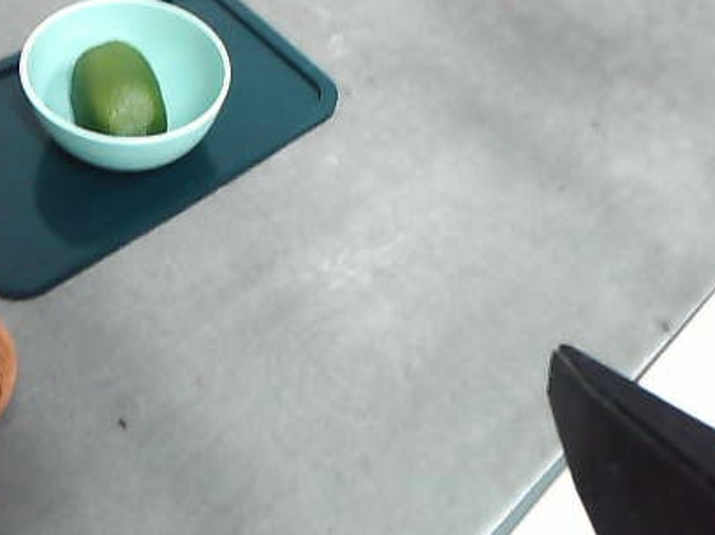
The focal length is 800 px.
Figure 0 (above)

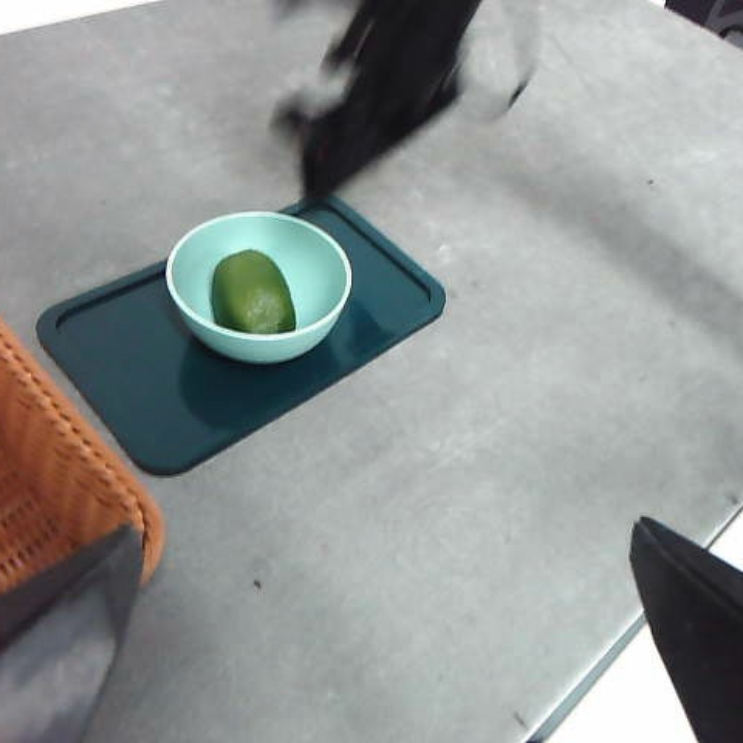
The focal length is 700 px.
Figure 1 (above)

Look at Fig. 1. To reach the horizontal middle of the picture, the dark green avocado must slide right.
